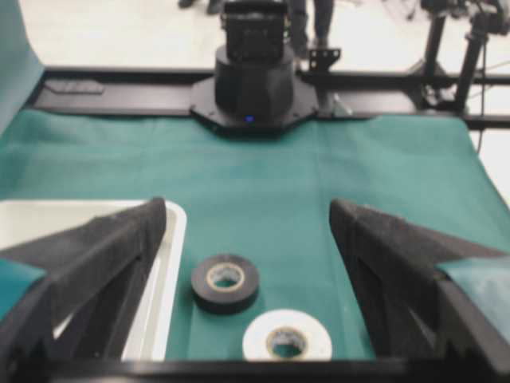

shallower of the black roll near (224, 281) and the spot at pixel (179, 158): the black roll near (224, 281)
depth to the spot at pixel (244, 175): 67.7 cm
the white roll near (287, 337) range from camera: 45.0 cm
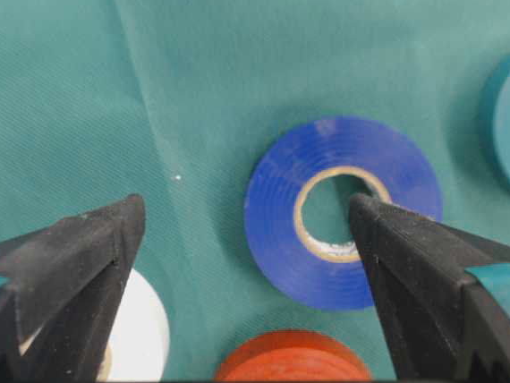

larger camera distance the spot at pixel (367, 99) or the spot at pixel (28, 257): the spot at pixel (367, 99)
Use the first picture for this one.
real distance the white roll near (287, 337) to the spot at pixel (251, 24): 46.0 cm
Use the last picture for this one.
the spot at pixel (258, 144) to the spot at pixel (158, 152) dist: 4.1 cm
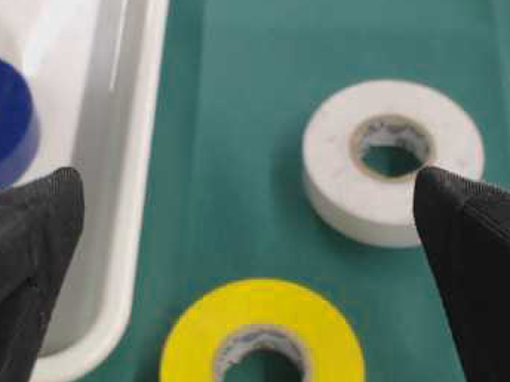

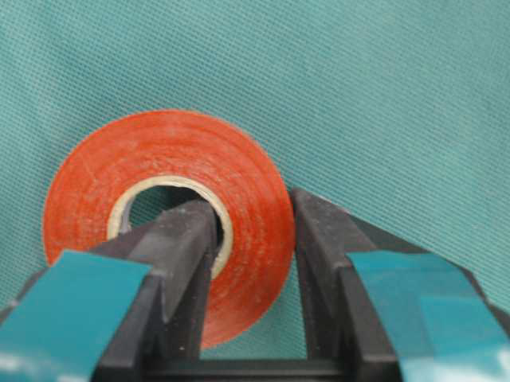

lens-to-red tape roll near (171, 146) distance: 13.3 cm
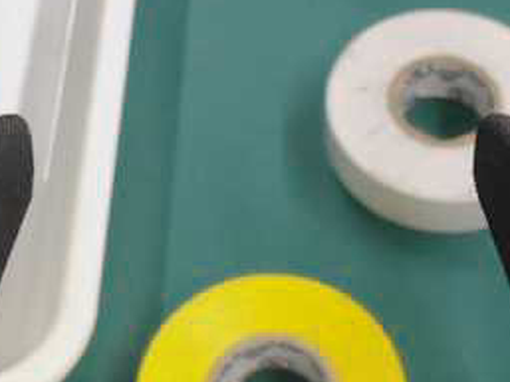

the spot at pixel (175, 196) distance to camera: 41.0 cm
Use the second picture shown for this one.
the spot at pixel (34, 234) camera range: 12.1 cm
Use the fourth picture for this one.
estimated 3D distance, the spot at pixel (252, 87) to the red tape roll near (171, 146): 3.6 cm
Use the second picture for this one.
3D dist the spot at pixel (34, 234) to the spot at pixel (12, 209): 12.3 cm
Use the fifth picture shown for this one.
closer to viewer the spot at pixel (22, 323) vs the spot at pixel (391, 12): the spot at pixel (22, 323)
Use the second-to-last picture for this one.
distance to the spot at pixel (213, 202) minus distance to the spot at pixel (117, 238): 2.7 cm
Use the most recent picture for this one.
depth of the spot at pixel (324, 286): 37.1 cm
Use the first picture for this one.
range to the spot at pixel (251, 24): 72.7 cm
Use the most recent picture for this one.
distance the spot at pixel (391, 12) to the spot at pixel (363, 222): 8.8 cm
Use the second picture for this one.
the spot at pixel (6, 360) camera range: 8.9 cm
